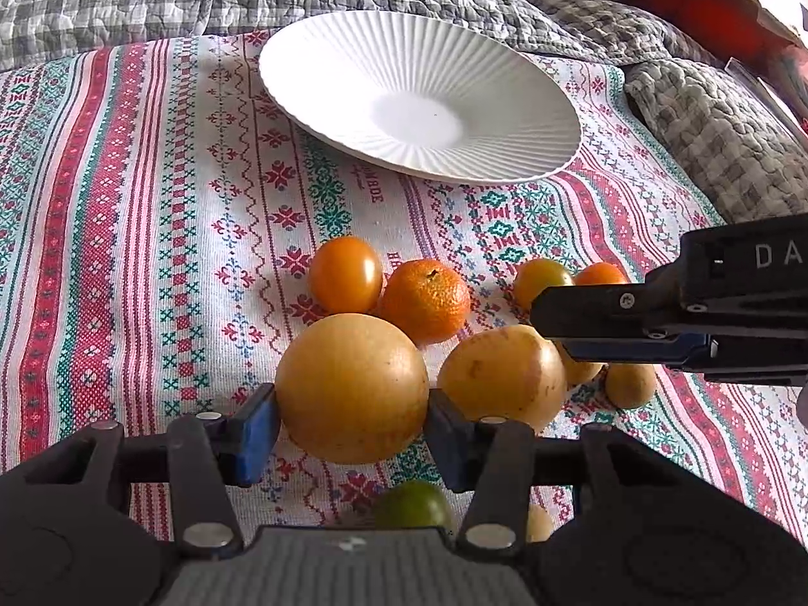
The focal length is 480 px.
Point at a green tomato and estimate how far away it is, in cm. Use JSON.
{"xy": [413, 505], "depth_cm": 14.9}
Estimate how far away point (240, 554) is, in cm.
5.9
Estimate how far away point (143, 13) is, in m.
0.322
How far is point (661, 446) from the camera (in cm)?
18.8
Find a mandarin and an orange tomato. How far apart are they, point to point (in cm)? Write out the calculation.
Mandarin: at (425, 299), depth ≈ 19.8 cm
Orange tomato: at (343, 273), depth ≈ 20.4 cm
Gap across the image ≈ 3.6 cm
Depth gap = 20.4 − 19.8 = 0.6 cm
Straight-line distance = √(gap across the image² + depth gap²) = √(3.6² + 0.6²) = 3.6 cm
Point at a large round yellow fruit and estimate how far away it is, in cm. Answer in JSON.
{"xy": [352, 395], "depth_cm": 12.4}
